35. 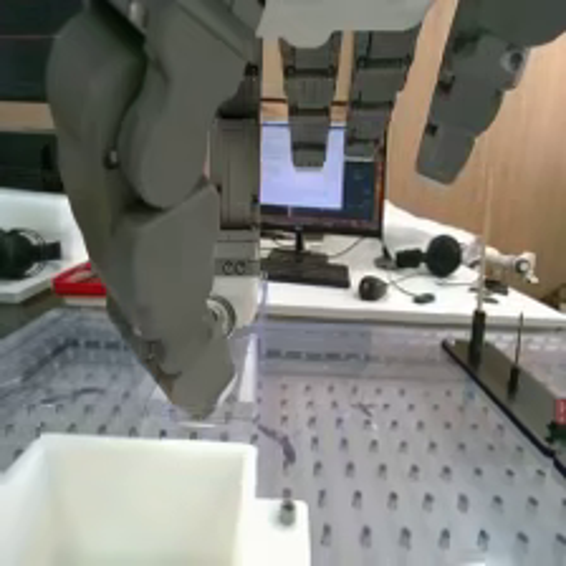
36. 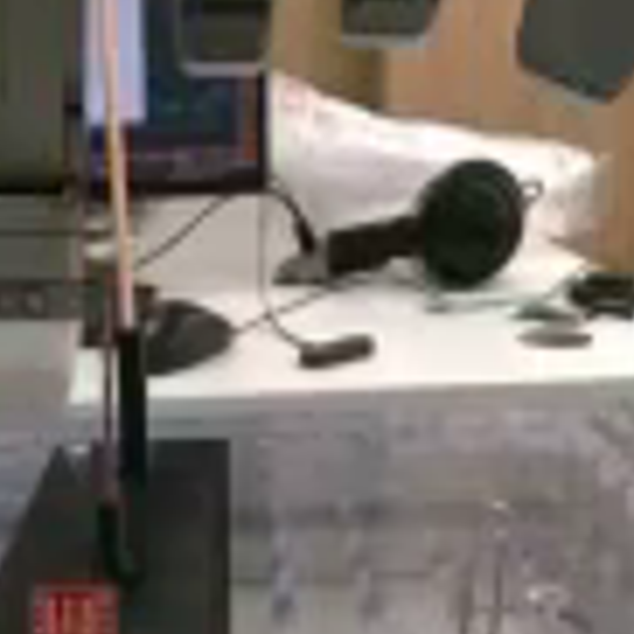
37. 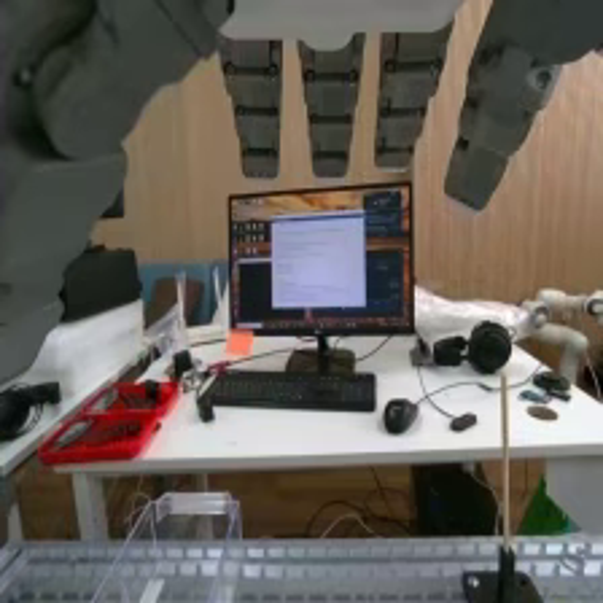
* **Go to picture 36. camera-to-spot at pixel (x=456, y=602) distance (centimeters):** 26.9
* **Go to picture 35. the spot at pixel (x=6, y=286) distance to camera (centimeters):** 77.0
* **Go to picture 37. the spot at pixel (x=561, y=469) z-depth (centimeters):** 74.1
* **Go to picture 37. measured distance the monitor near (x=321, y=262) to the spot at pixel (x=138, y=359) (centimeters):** 70.4
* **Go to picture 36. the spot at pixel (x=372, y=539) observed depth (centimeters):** 30.7
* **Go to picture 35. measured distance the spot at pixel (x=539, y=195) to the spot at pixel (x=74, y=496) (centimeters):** 334.6
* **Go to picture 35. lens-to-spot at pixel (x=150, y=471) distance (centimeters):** 17.2
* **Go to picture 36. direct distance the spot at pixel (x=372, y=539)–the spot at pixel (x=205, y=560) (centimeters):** 6.1
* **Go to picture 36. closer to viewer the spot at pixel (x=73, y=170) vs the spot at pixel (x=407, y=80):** spot at pixel (x=73, y=170)
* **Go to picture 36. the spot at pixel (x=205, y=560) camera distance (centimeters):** 27.1
